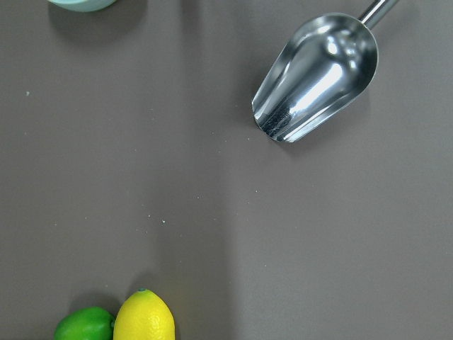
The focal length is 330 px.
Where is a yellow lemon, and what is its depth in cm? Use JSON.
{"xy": [145, 318], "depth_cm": 34.4}
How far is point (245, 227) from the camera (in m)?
0.387
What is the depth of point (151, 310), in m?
0.351
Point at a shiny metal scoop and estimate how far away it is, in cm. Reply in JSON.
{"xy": [324, 66], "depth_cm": 36.0}
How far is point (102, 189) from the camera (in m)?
0.410
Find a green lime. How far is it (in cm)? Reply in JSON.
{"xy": [92, 322], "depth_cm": 36.5}
